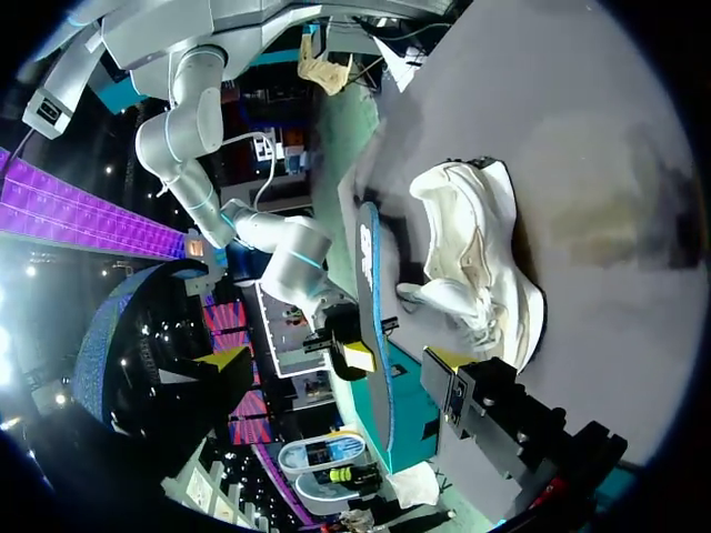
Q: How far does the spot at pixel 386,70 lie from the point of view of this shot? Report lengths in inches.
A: 60in
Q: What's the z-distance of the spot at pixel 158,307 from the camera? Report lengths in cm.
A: 451cm
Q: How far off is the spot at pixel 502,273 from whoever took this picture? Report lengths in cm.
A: 20cm
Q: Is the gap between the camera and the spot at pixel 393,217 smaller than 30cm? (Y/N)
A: N
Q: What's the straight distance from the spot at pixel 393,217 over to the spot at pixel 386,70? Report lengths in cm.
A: 188cm
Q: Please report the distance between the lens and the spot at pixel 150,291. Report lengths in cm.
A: 427cm
